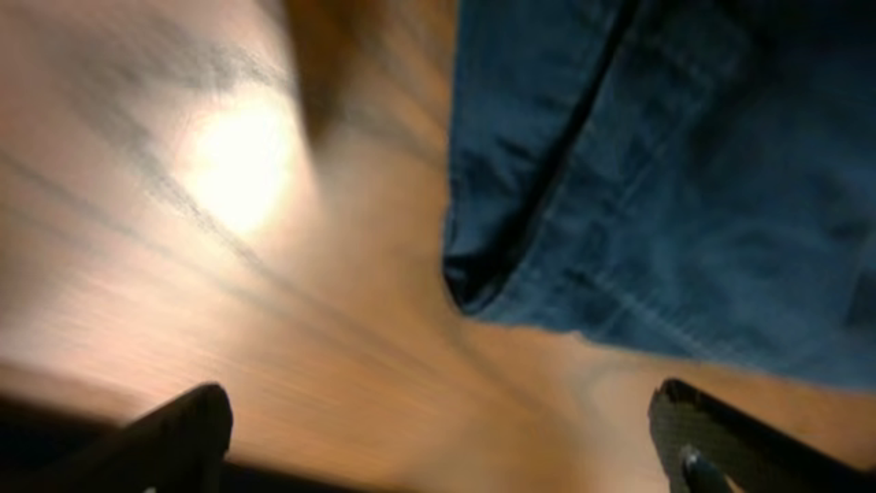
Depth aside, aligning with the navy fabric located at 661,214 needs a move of 3in to the right and 1in up.
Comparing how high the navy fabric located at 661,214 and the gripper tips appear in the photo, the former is higher.
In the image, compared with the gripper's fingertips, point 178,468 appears lower.
